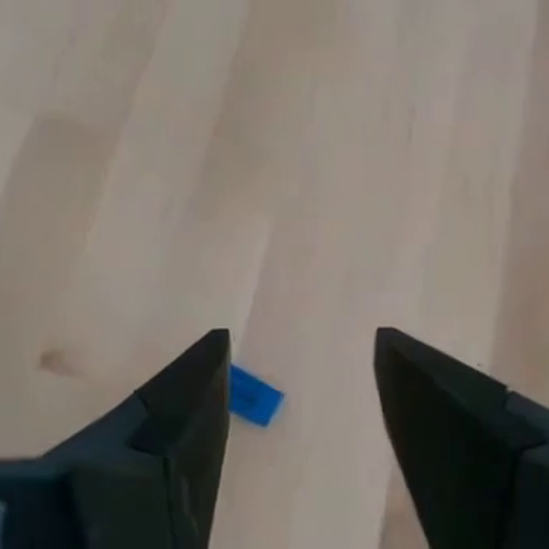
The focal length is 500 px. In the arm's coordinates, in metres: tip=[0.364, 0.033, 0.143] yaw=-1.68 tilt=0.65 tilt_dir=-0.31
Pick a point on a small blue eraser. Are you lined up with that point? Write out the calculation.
Small blue eraser: at (256, 392)
Where the gripper would land if lowered vertically: (232, 388)
Offset right in the picture: about 0.012 m
Offset up in the picture: about -0.002 m
Picture right, in the arm's axes = (cos(yaw), sin(yaw)) = (cos(-1.68), sin(-1.68)) = (-0.109, -0.994)
Picture up, in the arm's axes = (-sin(yaw), cos(yaw)) = (0.994, -0.109)
Move = offset right * picture right + offset up * picture up = 0.012 * (-0.109, -0.994) + (-0.002) * (0.994, -0.109) = (-0.003, -0.012) m
New position = tip + move = (0.364, 0.033) + (-0.003, -0.012) = (0.361, 0.021) m
Length of the move = sqrt((-0.003)^2 + (-0.012)^2) = 0.012 m
Lined up (within 0.02 m)? 0.012 < 0.02, so yes
